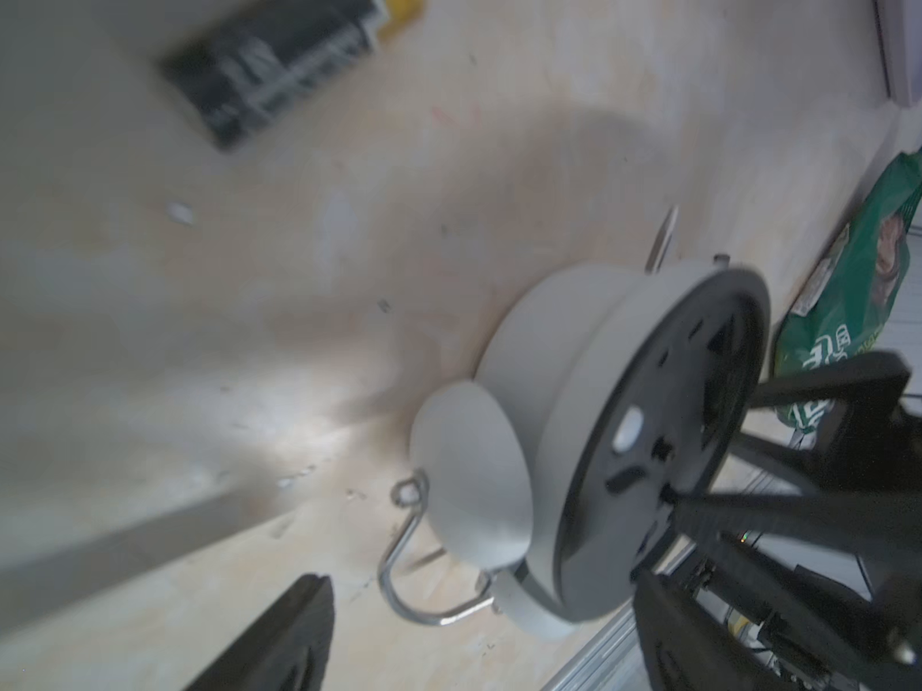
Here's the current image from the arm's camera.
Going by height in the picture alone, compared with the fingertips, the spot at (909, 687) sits lower.
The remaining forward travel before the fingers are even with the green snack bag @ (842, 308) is 24 centimetres.
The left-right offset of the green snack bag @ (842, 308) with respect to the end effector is 31 centimetres to the right.
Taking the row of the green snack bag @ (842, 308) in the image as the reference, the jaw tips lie below it.
